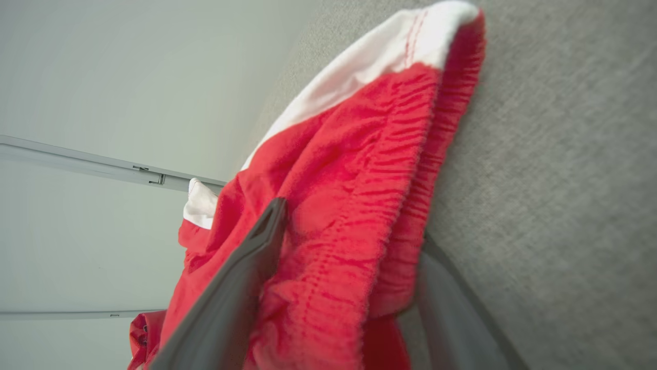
Point (400,171) lies at roughly 74 mm from the camera.
Looking at point (198,271) and point (158,181), what sits nearer the lens is point (198,271).
The vector from point (530,139) to point (158,181) has a length of 787 mm.
From point (400,171) to point (530,91) it is 43 mm.
